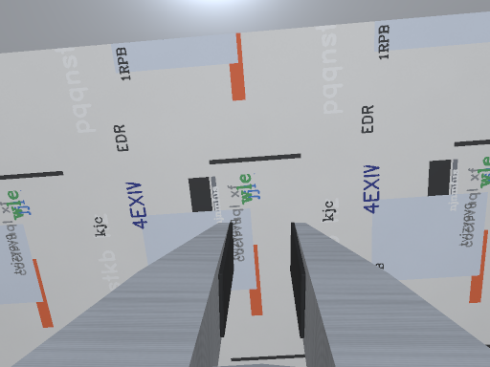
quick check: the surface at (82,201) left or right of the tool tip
Left
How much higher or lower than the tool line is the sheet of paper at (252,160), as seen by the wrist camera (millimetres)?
15 millimetres up
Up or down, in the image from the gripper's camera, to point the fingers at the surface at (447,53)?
Up
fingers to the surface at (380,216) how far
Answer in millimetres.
88 millimetres
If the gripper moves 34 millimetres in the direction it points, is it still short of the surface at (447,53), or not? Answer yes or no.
Yes
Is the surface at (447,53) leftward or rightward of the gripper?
Right
